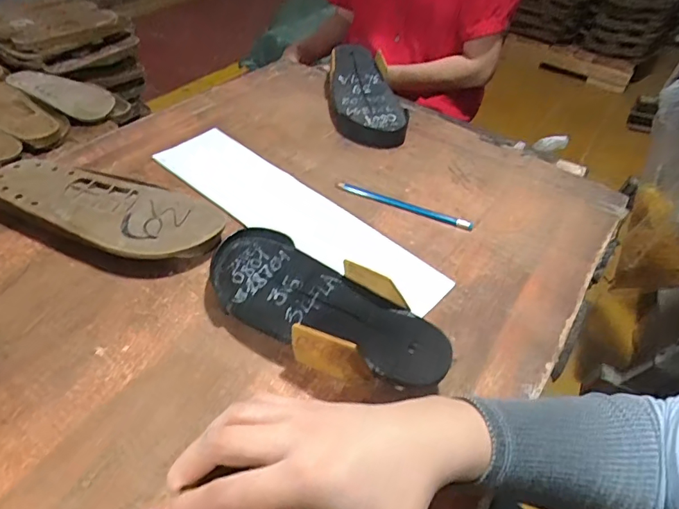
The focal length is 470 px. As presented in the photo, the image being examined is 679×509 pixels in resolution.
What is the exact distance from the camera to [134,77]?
4.144 feet

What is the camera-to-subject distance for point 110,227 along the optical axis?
46.1 centimetres

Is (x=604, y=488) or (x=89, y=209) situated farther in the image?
(x=89, y=209)

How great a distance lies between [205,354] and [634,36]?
9.040 ft

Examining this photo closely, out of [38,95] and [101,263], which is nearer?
[101,263]

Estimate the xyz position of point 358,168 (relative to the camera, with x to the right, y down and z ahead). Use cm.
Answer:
(2.5, -11.5, 62.5)

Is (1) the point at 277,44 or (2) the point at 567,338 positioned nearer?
(2) the point at 567,338

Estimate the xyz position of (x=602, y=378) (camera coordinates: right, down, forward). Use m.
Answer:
(0.557, 0.263, 0.991)

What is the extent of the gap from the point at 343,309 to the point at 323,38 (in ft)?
2.523

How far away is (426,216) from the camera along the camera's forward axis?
0.568 metres

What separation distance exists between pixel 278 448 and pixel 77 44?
117.6cm

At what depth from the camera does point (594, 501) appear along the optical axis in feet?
0.982

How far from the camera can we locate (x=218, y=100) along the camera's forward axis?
2.383 ft

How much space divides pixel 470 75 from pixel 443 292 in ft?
2.289

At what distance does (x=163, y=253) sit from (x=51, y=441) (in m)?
0.177

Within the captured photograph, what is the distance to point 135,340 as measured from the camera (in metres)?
0.410

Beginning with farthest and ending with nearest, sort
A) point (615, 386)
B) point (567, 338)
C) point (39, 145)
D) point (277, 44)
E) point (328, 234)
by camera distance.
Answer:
point (277, 44), point (615, 386), point (39, 145), point (328, 234), point (567, 338)

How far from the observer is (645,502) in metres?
0.304

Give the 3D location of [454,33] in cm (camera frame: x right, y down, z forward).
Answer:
(22.8, -43.8, 92.3)

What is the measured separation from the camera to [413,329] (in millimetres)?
393

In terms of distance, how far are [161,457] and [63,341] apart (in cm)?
14.4

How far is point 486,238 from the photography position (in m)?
0.554

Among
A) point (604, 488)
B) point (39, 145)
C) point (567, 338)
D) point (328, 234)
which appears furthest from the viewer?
point (39, 145)
